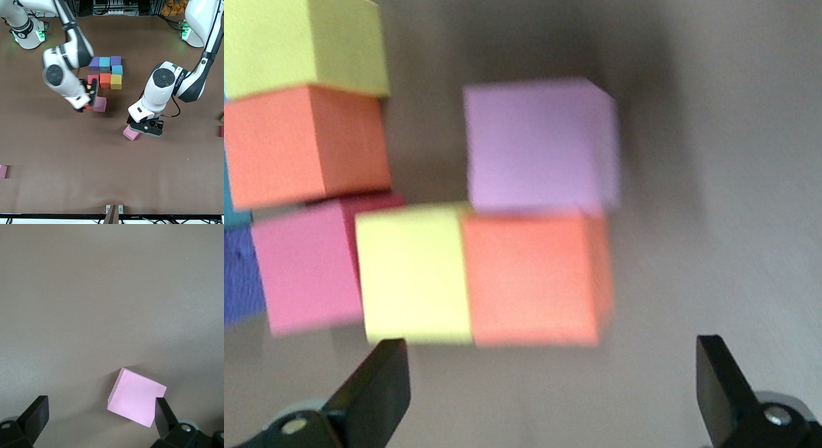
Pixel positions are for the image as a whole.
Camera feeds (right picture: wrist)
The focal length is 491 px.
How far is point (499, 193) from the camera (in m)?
0.227
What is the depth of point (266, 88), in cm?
25.9
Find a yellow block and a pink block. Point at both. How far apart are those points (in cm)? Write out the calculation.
Yellow block: at (415, 274), depth ≈ 24.1 cm
Pink block: at (309, 266), depth ≈ 25.4 cm
Difference across the image ≈ 6.1 cm
Depth difference = 25.4 − 24.1 = 1.3 cm
Straight-line distance = √(difference across the image² + depth difference²) = √(6.1² + 1.3²) = 6.2 cm
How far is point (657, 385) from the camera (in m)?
0.281
